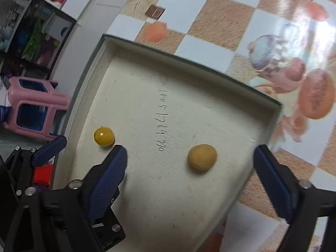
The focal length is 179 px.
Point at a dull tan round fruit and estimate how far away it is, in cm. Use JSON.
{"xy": [202, 158], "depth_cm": 14.2}
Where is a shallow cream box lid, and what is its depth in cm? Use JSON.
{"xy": [142, 64], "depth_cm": 20.1}
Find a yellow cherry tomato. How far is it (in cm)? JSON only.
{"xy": [103, 137], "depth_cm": 18.1}
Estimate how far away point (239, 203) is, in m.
0.149
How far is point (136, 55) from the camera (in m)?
0.206
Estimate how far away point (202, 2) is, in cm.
20.1
